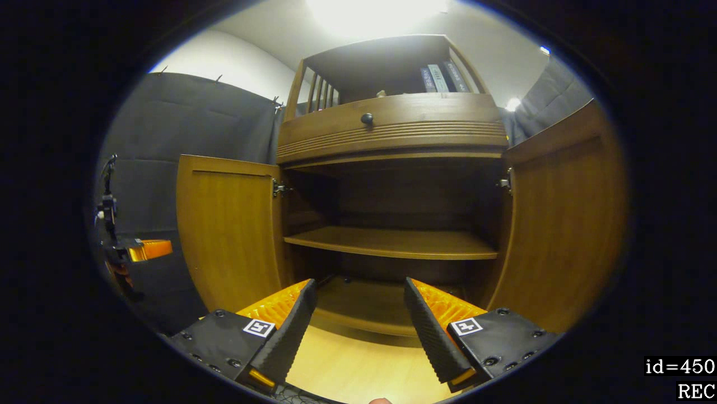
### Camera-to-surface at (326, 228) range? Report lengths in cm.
Estimated at 65.3 cm.

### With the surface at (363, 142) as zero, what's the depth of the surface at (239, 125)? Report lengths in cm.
Roughly 48.0 cm farther from the camera.

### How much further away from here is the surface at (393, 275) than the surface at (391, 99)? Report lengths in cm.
The surface at (393, 275) is farther by 42.1 cm.

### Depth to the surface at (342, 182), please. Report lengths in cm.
Around 78.7 cm.

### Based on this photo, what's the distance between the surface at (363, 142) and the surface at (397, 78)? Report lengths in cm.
About 58.4 cm.

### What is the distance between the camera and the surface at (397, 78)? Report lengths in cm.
Around 60.0 cm.

